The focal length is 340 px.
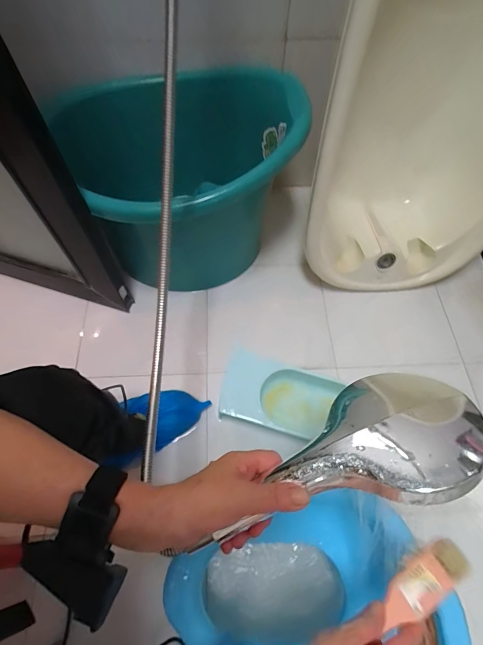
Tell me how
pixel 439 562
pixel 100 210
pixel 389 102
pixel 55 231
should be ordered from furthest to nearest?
1. pixel 389 102
2. pixel 55 231
3. pixel 100 210
4. pixel 439 562

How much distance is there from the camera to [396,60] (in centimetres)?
65.3

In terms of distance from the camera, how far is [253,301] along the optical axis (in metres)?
0.84

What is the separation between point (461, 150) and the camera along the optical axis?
0.82 m

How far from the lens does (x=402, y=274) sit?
81.9 centimetres

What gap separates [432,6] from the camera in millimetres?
582

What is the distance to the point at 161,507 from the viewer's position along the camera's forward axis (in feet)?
0.84

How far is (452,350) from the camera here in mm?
785

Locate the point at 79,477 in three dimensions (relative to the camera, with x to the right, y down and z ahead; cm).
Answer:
(-12.1, 11.6, 25.3)

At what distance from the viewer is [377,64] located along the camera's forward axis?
64.8cm

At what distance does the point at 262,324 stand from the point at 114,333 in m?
0.35

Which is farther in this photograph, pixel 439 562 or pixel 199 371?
pixel 199 371

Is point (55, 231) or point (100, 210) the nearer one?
point (100, 210)

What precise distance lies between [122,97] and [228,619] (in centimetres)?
95.7

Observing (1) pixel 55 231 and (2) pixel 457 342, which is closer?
(1) pixel 55 231

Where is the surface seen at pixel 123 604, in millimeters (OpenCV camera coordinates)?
(-201, 480, 576)

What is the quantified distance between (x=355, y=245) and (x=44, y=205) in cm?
66.2

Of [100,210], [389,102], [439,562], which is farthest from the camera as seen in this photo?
[389,102]

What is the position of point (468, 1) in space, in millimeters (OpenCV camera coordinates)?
(396, -560, 591)

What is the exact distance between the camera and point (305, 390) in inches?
28.60

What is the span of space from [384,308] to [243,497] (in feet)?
2.29

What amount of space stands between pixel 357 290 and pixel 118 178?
704 mm

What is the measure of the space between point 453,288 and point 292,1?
72.1cm
